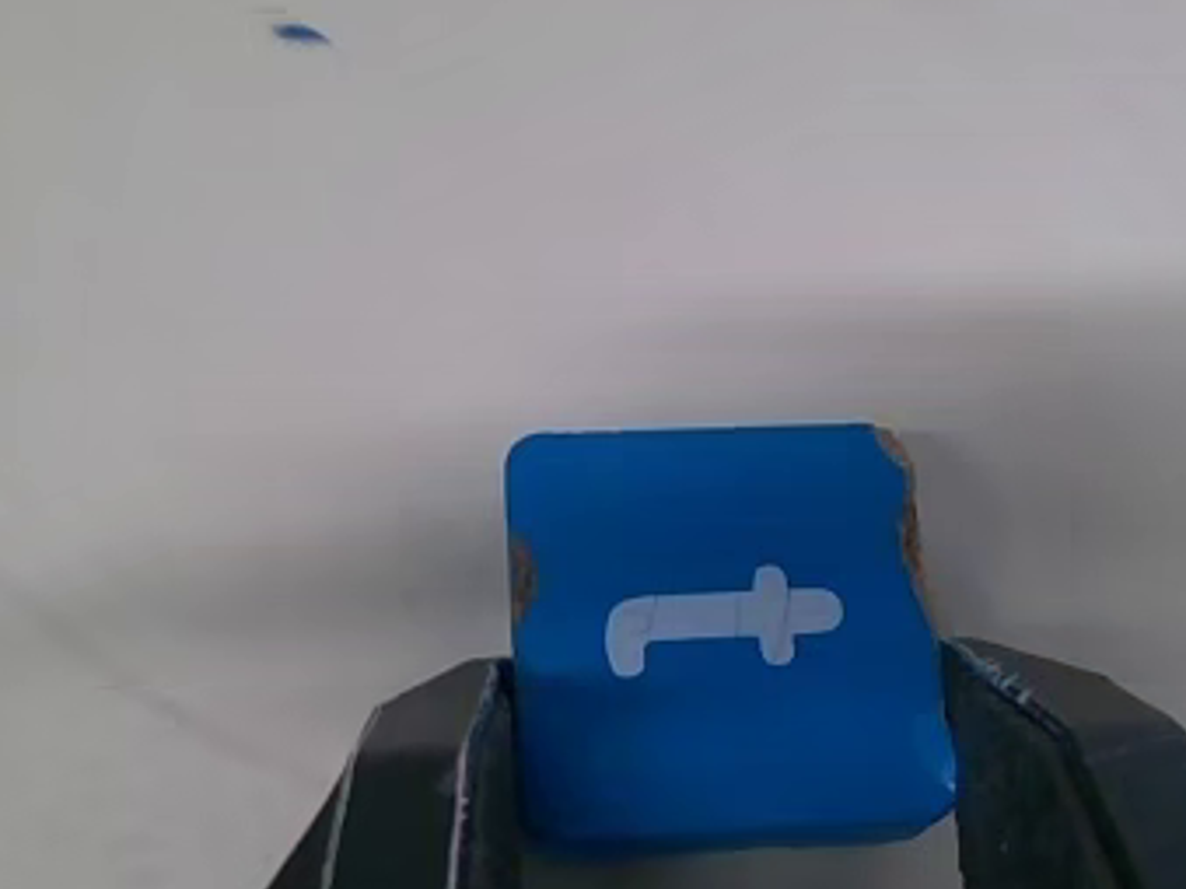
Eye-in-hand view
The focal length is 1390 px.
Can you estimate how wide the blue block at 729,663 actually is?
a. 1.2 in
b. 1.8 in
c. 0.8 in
a

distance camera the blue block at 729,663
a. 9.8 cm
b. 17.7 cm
a

